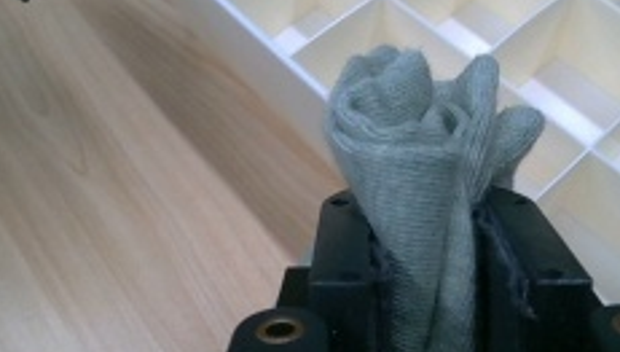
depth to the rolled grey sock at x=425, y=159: 8.6cm.
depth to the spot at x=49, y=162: 30.5cm.
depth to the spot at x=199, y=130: 30.0cm.
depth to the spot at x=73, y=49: 34.2cm.
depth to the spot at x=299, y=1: 31.0cm.
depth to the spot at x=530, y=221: 8.5cm.
